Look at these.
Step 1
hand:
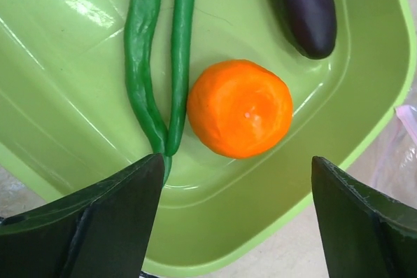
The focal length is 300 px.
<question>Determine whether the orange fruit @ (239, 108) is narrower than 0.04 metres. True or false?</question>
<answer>false</answer>
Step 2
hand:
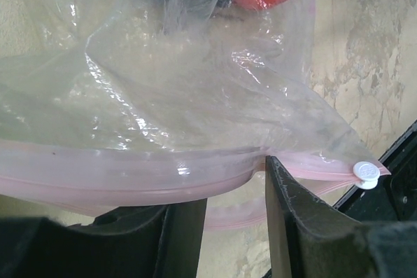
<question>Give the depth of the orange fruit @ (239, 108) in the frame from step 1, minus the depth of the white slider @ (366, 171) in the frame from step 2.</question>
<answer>0.032 metres</answer>
